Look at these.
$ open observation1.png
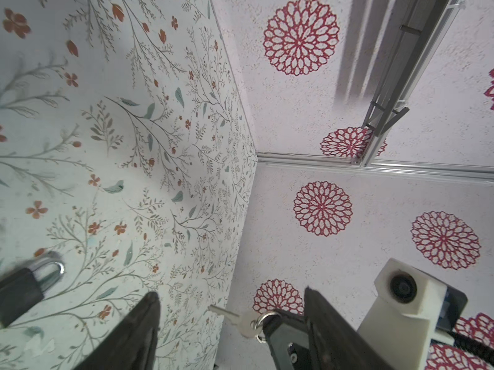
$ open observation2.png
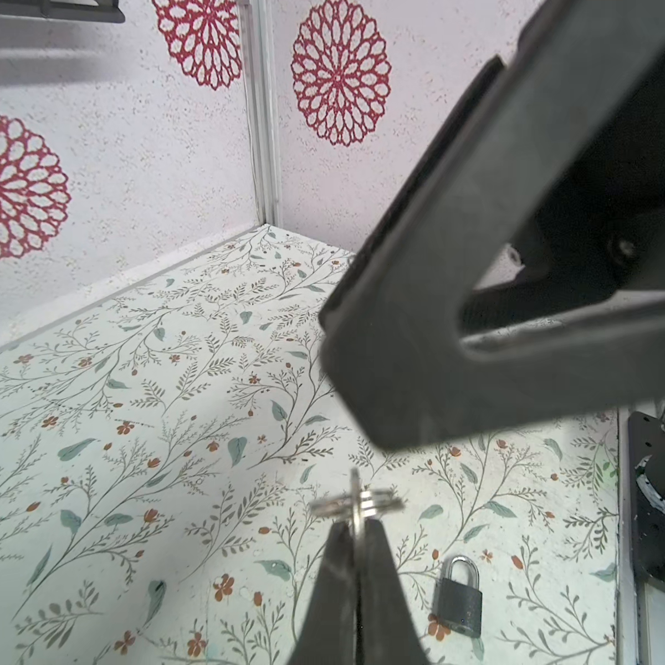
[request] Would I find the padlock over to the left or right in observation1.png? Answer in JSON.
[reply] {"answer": "left"}
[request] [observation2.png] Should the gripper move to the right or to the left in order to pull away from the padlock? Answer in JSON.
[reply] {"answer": "left"}
